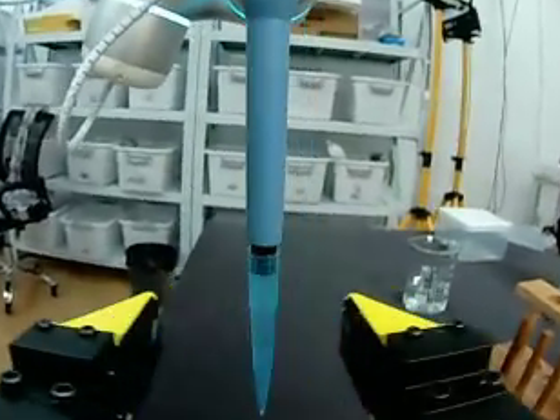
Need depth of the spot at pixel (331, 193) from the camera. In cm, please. Looks like 201.7 centimeters.
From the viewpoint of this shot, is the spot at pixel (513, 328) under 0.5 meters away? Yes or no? yes
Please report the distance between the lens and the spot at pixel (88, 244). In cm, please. Roughly 192.7 centimeters.
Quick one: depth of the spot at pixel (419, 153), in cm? About 185.0 centimeters.
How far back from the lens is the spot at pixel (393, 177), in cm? 233.6 centimeters.
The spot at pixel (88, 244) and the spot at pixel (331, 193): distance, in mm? 1357 millimeters
